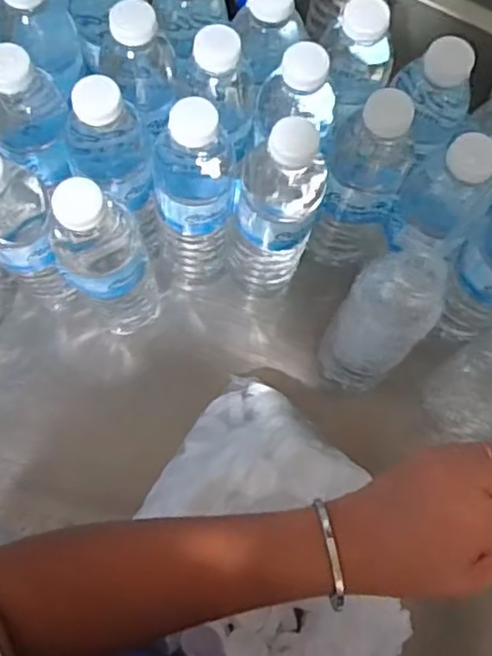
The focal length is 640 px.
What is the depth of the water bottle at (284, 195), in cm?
50.0
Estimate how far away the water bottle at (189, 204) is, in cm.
50.1
